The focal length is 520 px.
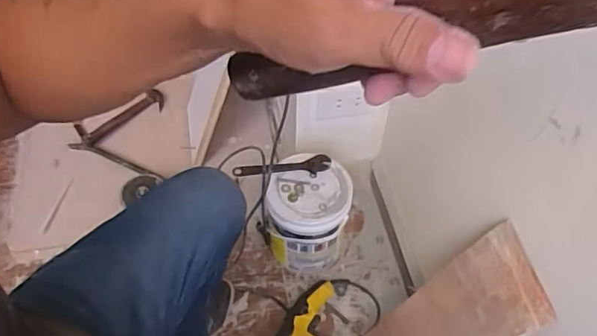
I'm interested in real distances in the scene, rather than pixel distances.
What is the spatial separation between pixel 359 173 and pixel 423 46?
102.8 cm

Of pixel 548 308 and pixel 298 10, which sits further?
pixel 548 308

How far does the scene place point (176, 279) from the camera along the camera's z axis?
24.82 inches

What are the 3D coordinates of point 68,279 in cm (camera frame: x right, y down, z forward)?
(-26.2, 12.6, 58.9)

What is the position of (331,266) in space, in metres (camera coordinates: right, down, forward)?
(0.071, 0.212, 1.130)

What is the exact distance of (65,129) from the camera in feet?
4.204

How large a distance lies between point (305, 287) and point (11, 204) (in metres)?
0.729

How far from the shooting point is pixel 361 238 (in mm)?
1173

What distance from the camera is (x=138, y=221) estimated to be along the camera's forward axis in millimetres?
649

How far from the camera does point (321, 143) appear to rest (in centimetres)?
119.7

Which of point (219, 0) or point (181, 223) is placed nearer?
point (219, 0)

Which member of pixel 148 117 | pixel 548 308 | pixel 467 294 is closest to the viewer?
pixel 548 308

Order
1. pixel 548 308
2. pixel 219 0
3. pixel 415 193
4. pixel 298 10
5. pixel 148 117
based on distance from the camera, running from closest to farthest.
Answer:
pixel 298 10
pixel 219 0
pixel 548 308
pixel 415 193
pixel 148 117

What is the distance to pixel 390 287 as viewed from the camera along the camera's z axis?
110.3cm

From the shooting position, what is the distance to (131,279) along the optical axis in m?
0.603

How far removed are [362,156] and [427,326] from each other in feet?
1.602

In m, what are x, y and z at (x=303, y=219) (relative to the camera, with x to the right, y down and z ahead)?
(0.009, 0.096, 0.983)

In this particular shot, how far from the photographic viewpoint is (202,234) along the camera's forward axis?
663 millimetres

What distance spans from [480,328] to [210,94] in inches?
35.12

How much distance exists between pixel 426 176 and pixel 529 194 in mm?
219

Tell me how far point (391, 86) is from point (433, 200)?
0.924 m

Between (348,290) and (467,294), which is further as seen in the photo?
(348,290)

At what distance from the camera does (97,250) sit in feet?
2.033
